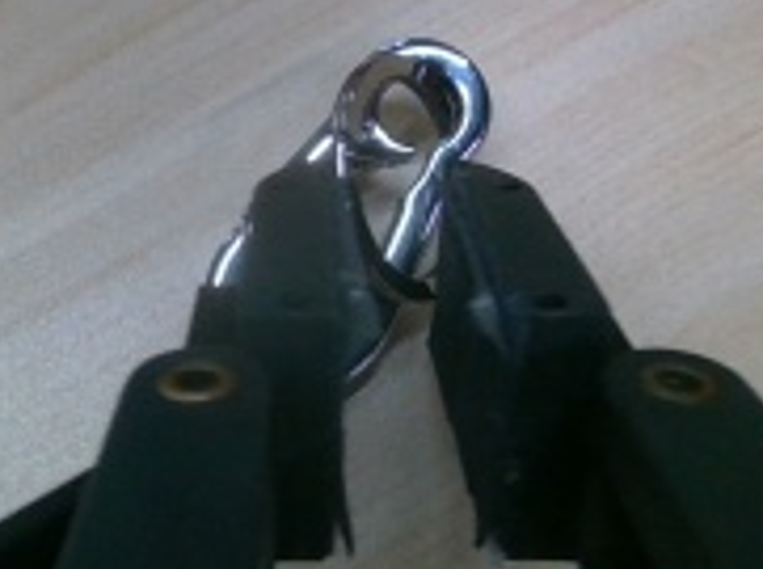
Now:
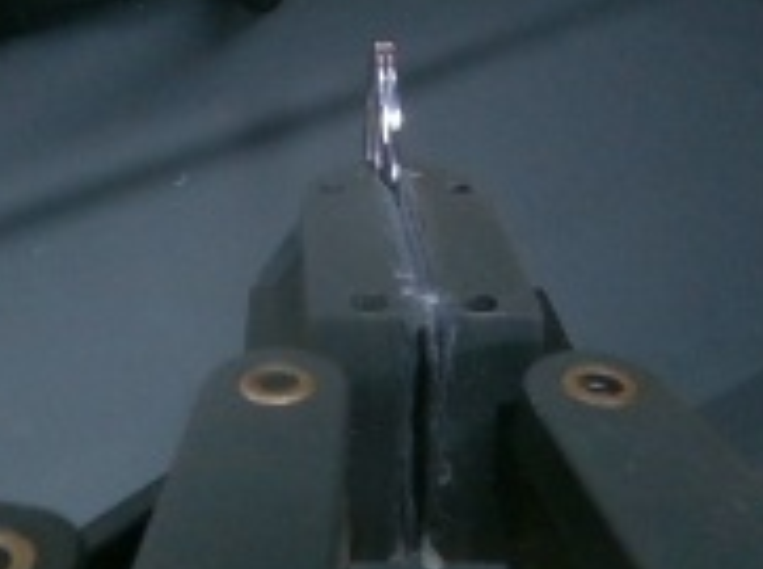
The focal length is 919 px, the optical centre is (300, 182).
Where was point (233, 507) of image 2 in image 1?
on the gripper
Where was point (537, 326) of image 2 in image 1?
on the gripper
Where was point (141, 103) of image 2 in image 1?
out of view
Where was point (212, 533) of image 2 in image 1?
on the gripper
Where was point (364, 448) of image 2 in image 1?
on the gripper
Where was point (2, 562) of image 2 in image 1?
on the gripper
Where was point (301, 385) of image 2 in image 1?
on the gripper
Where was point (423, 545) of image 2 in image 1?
on the gripper
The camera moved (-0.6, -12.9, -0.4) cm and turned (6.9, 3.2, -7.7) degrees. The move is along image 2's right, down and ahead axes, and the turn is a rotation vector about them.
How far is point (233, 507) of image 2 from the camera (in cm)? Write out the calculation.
In image 1: it moves with the camera, so can't triangulate
Estimated depth ≈ 6.0 cm
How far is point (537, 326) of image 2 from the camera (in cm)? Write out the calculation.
In image 1: it moves with the camera, so can't triangulate
Estimated depth ≈ 8.1 cm
